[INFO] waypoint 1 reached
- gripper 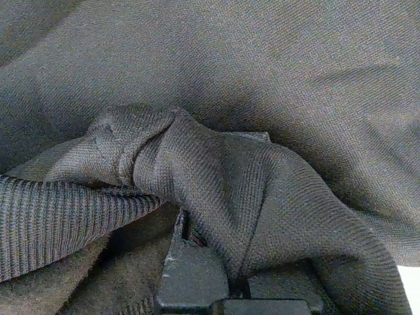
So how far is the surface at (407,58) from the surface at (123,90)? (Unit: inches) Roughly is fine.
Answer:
5 inches.
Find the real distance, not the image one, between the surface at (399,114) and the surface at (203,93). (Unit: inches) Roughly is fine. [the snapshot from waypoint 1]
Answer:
3 inches.
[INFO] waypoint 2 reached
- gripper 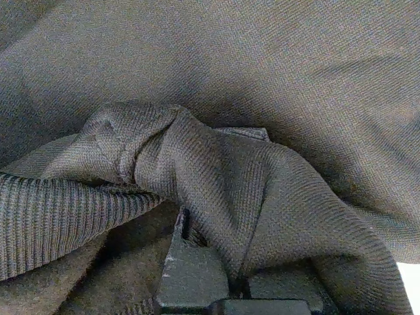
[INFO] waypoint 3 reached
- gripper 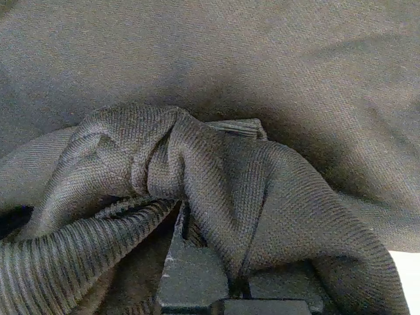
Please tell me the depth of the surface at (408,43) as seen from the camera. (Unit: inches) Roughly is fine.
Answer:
5 inches.
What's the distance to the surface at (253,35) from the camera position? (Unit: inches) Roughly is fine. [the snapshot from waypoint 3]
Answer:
5 inches.
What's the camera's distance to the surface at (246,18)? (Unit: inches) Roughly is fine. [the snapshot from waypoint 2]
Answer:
4 inches.
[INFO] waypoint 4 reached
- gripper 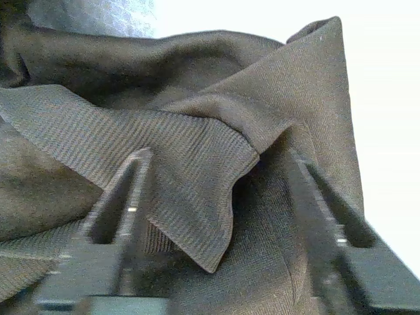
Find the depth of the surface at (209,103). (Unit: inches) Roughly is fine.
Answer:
5 inches.
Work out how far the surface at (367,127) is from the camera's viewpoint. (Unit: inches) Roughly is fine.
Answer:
7 inches.
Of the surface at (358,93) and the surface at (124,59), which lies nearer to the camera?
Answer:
The surface at (124,59).
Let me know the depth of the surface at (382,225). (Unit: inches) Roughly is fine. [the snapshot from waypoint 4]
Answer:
8 inches.
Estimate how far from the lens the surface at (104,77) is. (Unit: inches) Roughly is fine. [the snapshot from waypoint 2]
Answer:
5 inches.
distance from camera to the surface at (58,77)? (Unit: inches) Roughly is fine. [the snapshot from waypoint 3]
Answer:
5 inches.
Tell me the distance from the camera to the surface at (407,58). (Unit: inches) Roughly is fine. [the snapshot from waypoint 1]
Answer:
4 inches.
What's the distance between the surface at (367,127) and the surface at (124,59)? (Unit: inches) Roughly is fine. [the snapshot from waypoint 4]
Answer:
6 inches.
